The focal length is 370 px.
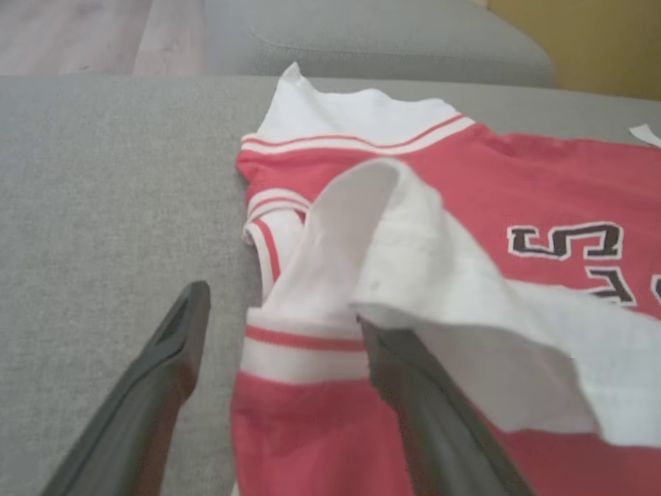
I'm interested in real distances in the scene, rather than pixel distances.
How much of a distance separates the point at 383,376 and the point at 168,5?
6.806ft

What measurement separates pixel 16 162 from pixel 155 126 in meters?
0.085

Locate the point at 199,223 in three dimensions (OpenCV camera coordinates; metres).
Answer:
(-0.065, -0.012, 0.177)

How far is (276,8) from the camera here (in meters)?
0.571

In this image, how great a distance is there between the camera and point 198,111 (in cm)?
25.9

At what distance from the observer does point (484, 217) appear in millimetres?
211

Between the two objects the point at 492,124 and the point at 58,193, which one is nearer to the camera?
the point at 58,193

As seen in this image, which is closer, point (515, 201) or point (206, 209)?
point (206, 209)

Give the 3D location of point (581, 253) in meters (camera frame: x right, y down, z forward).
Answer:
(0.130, 0.003, 0.208)

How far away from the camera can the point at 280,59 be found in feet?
1.705

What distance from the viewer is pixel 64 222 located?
0.532 ft

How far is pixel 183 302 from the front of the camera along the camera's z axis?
8.8 cm

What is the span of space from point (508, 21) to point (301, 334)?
963 mm

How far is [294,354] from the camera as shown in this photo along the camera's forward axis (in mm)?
111

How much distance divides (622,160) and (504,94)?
0.434 feet

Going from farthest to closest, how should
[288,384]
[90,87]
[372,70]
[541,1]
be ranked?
[541,1], [372,70], [90,87], [288,384]

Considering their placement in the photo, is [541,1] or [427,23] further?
[541,1]

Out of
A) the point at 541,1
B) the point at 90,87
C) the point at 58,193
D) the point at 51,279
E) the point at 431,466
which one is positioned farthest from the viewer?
the point at 541,1

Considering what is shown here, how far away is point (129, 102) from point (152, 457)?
0.272m

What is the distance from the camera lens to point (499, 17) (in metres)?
0.786

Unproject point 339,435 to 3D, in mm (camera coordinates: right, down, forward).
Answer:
(3, 59, 115)

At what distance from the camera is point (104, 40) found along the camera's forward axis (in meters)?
1.245

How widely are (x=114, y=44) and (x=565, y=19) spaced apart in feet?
4.402
